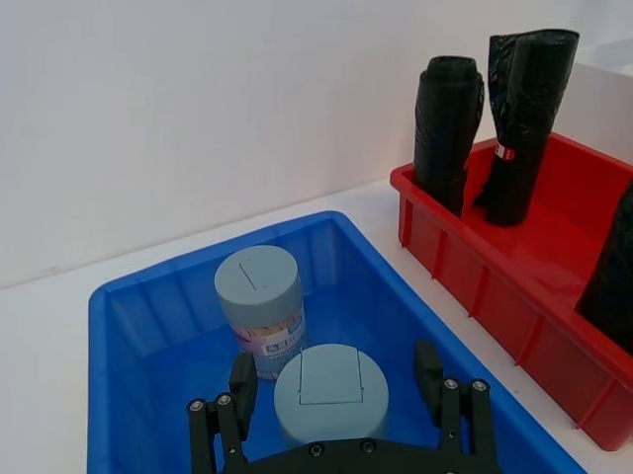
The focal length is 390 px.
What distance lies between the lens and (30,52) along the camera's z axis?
0.271m

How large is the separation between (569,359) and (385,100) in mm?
290

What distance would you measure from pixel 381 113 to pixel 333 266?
190 millimetres

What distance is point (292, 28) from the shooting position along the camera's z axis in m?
0.330

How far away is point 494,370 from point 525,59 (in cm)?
22.7

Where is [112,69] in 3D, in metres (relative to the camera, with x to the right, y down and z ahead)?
(-0.157, -0.124, 0.295)

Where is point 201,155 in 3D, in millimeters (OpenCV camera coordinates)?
(-108, -70, 360)

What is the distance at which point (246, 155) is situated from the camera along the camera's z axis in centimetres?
37.8

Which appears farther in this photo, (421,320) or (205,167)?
(205,167)

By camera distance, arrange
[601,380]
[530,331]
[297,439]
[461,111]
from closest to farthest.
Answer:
[297,439]
[601,380]
[530,331]
[461,111]

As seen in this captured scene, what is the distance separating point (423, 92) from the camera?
0.882 ft

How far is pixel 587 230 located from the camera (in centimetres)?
35.7

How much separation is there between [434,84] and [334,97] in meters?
0.139

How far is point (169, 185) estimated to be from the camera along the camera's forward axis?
0.364m

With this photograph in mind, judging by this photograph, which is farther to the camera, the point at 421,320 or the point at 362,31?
the point at 362,31

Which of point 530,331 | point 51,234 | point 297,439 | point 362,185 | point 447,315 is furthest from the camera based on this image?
point 362,185

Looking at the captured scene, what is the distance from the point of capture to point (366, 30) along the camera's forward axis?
0.356m

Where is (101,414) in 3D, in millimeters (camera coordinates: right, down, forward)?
(-101, 85, 180)

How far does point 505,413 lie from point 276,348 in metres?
0.125

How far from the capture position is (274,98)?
357mm

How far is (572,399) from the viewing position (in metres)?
0.228

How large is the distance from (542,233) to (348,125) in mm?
215
